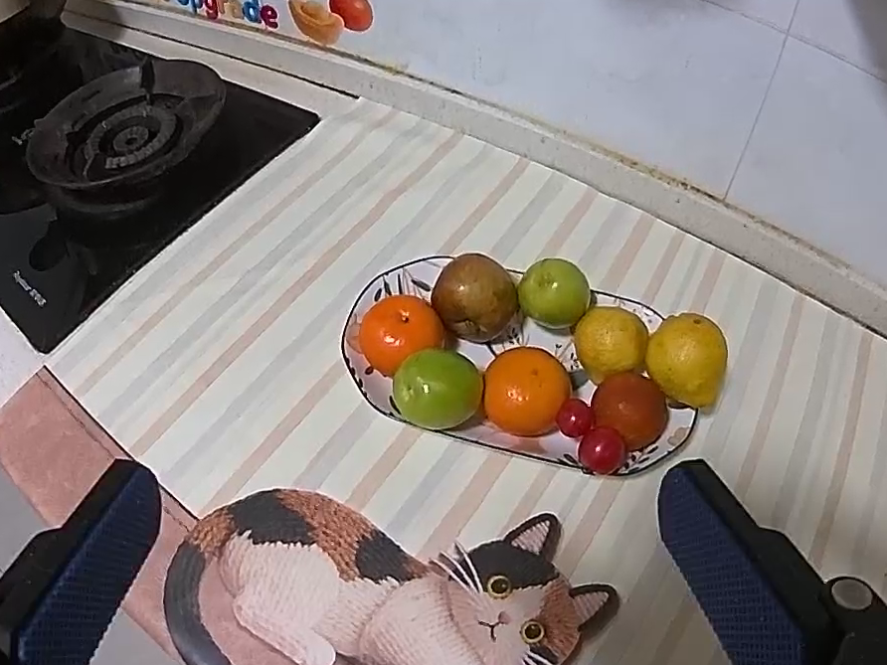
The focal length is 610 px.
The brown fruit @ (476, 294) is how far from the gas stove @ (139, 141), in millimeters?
Around 448 millimeters.
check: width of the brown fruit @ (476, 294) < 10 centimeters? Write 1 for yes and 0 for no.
1
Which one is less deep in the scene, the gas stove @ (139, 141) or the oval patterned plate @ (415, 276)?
The oval patterned plate.
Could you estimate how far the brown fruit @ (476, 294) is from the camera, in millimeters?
Around 440 millimeters.
